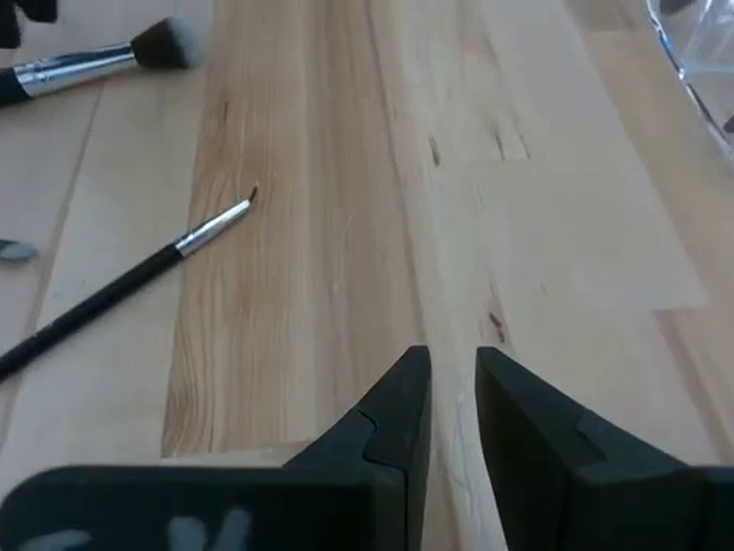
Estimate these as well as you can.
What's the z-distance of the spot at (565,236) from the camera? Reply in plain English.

The distance from the camera to the spot at (565,236) is 17.2 cm.

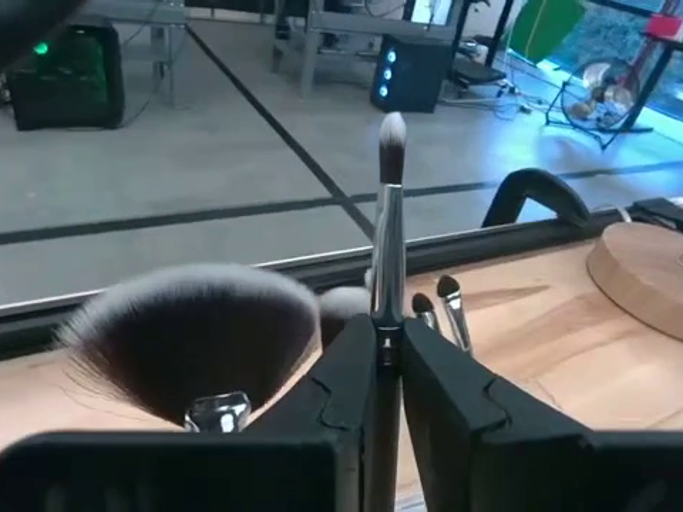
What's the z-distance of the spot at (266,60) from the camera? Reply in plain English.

The distance from the camera to the spot at (266,60) is 379.7 cm.

